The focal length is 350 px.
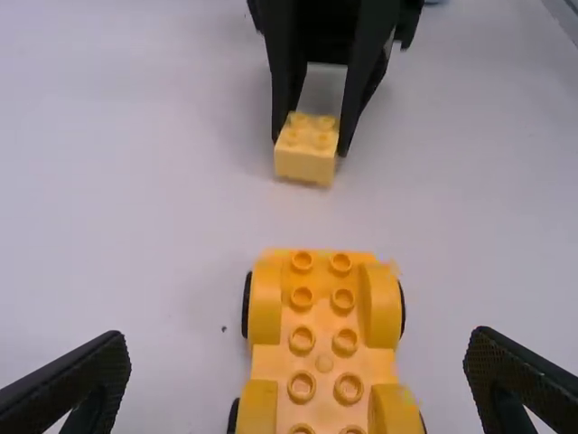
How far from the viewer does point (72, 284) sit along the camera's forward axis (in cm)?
15.8

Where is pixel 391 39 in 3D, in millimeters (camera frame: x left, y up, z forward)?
(-55, 104, 202)

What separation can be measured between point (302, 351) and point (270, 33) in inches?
6.11

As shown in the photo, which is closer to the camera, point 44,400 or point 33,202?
point 44,400

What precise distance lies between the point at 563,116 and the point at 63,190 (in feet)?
1.127

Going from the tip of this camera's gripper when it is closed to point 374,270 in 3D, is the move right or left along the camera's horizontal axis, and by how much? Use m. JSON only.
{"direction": "right", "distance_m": 0.029}

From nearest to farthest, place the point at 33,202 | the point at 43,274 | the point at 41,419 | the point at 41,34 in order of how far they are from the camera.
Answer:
the point at 41,419, the point at 43,274, the point at 33,202, the point at 41,34

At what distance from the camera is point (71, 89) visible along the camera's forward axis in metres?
0.247

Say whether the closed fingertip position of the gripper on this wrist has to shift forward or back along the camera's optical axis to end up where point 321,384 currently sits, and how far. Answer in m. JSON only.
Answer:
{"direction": "forward", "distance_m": 0.024}

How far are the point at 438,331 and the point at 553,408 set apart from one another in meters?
0.094

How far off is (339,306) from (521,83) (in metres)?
0.275

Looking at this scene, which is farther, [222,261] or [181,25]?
[181,25]

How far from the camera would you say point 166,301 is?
0.513ft

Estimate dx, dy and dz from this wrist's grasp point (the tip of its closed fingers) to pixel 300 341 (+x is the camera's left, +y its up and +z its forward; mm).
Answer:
(-1, -9, 32)

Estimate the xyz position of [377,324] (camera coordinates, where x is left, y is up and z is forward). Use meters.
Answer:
(-0.029, -0.037, 0.126)

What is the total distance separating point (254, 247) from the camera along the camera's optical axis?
0.579 feet

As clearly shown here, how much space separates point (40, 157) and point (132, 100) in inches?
2.77

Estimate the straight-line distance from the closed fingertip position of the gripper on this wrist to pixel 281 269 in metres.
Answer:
0.043

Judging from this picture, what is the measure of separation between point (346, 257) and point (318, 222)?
44mm

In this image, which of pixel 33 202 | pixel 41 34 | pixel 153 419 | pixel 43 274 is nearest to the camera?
pixel 153 419

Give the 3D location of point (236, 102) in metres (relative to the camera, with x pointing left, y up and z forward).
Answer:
(0.043, 0.083, 0.249)

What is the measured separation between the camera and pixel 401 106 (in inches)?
10.22

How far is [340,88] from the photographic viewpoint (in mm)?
269

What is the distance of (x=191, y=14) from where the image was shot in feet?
1.085

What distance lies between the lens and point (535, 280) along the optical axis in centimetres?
17.5

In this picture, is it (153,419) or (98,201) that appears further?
(98,201)

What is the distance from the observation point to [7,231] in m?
0.173
